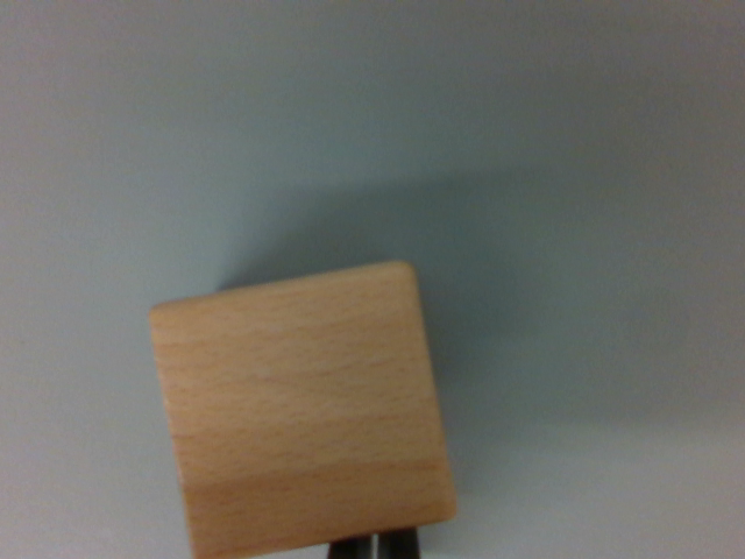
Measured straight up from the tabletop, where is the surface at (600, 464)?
0.0 centimeters
